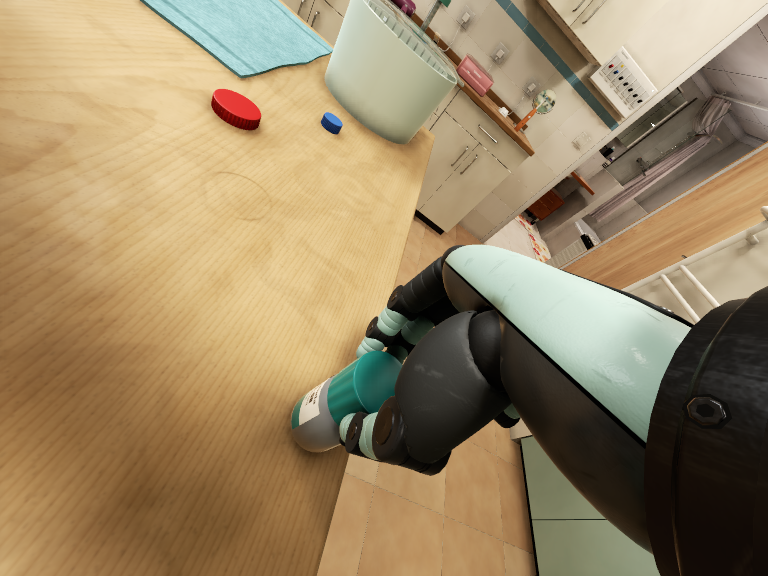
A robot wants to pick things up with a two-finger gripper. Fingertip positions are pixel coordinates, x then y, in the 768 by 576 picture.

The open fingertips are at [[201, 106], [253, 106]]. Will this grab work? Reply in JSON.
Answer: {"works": true}

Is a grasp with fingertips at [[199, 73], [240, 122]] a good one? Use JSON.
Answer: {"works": false, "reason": "finger_hits_object"}

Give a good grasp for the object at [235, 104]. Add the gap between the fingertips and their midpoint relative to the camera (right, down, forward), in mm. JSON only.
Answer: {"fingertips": [[201, 96], [267, 128]], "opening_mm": 76, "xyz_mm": [-186, -220, 360]}

